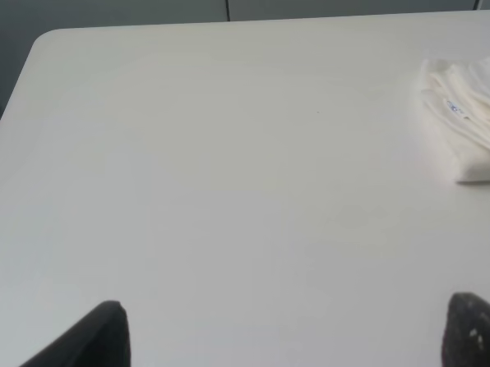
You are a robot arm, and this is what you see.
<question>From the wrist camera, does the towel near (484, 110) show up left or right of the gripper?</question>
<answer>right</answer>
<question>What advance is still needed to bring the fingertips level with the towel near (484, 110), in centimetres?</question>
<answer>37.5</answer>
